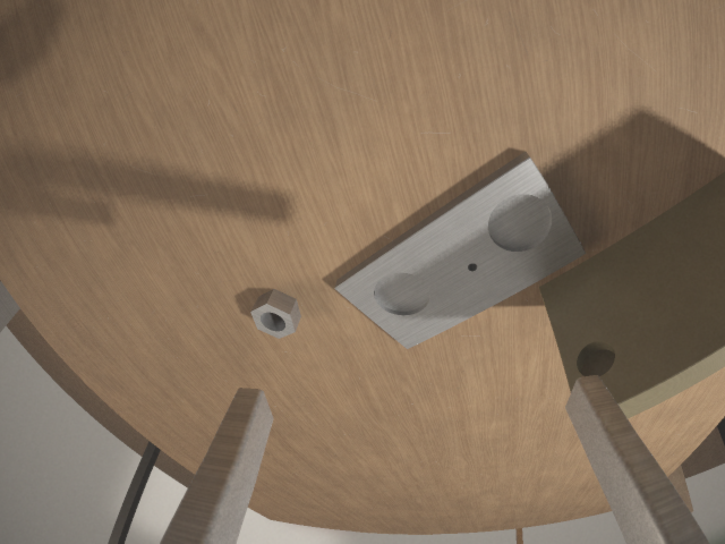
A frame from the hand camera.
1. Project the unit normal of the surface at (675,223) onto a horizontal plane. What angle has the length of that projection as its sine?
90°
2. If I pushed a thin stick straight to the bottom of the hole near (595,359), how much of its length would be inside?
0.4 inches
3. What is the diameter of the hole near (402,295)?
1.5 inches
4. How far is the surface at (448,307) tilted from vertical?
90°
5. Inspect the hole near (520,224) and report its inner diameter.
1.5 inches
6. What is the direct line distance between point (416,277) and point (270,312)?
4.3 inches
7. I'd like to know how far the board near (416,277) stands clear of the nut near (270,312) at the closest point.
1.6 inches
